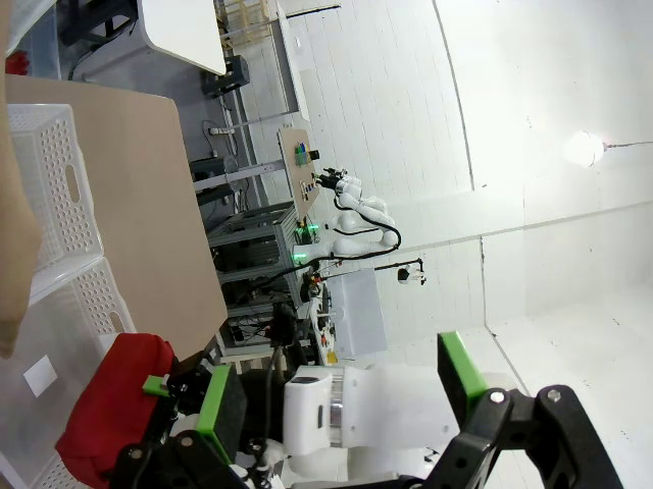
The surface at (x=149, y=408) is 16.0 cm above the table.
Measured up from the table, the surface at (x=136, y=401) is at 14.8 cm.
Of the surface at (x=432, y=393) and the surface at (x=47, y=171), the surface at (x=47, y=171) is lower.
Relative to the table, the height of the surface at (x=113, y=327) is 5.0 cm.
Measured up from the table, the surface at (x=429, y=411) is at 46.0 cm.
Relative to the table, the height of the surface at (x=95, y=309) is 3.0 cm.
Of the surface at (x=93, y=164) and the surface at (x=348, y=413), the surface at (x=93, y=164) is lower.
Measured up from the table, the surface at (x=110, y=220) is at 0.0 cm.
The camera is 43.5 cm above the table.
